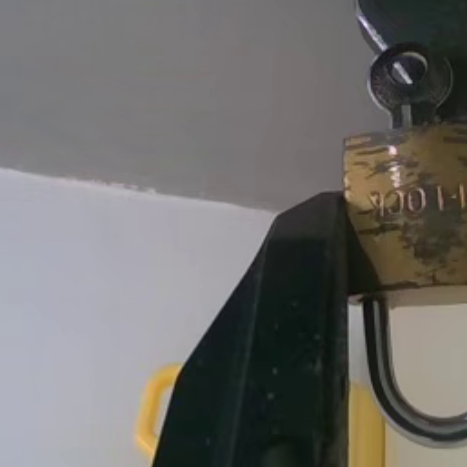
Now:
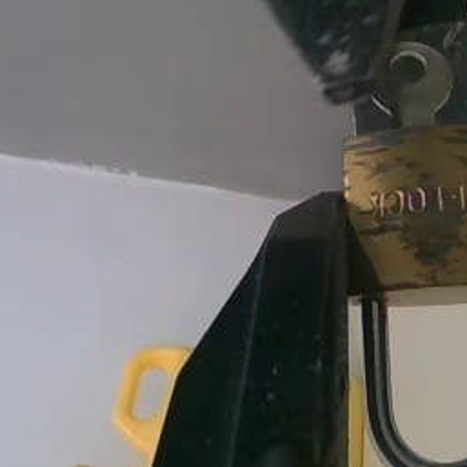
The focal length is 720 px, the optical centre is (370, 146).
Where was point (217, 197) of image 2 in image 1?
[231, 212]
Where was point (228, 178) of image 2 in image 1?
[242, 194]
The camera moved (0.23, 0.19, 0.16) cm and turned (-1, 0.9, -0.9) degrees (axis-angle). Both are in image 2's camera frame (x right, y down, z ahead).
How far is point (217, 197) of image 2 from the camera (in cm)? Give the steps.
In image 1: (231, 212)
Lens distortion: small
Without the rotation = (231, 212) rotated by (1, -0.9, 0.9) degrees = (219, 197)
Shift in x = 219 - 217 = 2 px, too small to triangulate
Depth by eye ~ 90.5 cm
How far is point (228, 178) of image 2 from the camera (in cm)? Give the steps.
In image 1: (242, 194)
Lens distortion: small
Without the rotation = (242, 194) rotated by (1, -0.9, 0.9) degrees = (230, 179)
Shift in x = 230 - 228 = 2 px, too small to triangulate
Depth by eye ~ 90.5 cm
